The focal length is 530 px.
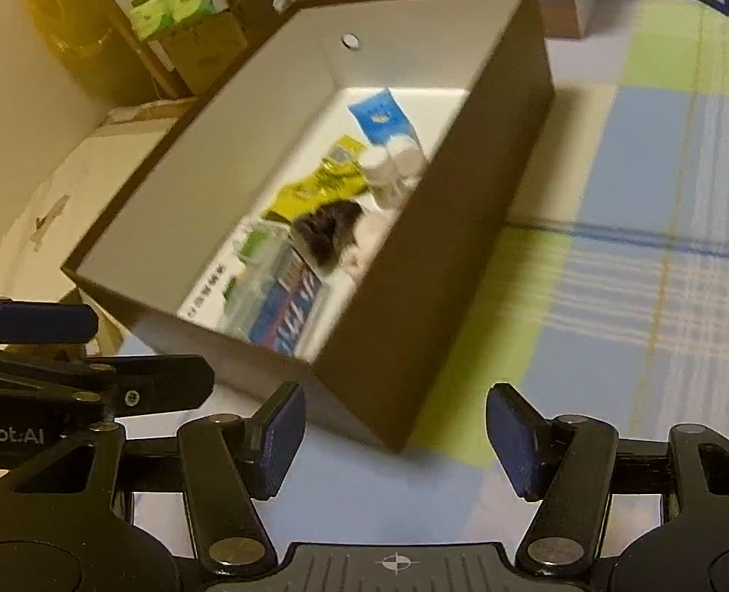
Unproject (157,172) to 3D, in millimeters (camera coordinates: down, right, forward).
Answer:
(-97, -166, 403)

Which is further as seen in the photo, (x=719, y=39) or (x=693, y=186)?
(x=719, y=39)

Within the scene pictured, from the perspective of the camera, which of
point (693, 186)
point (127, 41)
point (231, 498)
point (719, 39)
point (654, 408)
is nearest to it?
point (231, 498)

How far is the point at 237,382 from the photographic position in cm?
34.9

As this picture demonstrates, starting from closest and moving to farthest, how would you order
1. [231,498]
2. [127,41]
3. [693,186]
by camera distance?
[231,498] → [693,186] → [127,41]

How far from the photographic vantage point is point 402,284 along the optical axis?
270 millimetres

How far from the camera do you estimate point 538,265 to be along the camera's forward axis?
1.155 ft

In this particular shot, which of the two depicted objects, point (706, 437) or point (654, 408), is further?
point (654, 408)

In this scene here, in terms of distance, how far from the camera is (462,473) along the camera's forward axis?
29.0cm

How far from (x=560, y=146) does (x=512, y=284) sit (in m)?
0.137

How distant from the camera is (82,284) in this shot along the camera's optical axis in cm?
34.9

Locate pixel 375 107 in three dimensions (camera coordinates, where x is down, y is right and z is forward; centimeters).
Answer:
(-18.5, 0.9, 51.1)

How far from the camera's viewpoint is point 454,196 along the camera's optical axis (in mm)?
300

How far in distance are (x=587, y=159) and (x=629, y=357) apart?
172mm

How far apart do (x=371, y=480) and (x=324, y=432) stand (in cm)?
4.7

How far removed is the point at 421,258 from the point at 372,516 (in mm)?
149

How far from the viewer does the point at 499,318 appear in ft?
1.116

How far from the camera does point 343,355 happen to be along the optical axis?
0.783ft

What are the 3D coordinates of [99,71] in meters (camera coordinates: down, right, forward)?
(-0.704, -0.864, 1.485)

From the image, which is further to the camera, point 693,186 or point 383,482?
point 693,186

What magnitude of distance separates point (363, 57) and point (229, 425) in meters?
0.489

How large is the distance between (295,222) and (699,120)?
33.7cm

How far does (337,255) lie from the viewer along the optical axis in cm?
41.3
